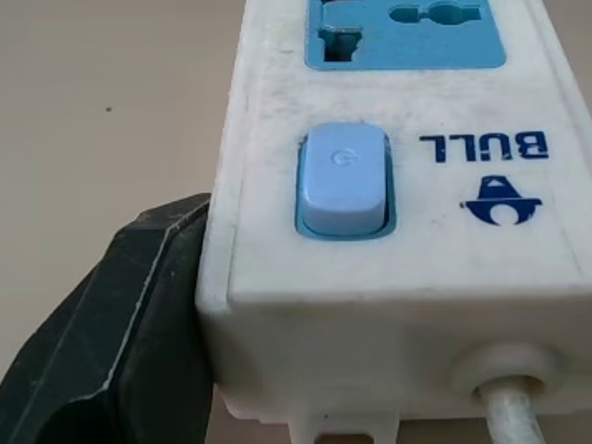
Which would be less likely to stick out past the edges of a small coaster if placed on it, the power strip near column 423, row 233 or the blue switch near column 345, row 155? the blue switch
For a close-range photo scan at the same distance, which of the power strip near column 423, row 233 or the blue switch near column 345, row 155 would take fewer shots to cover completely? the blue switch
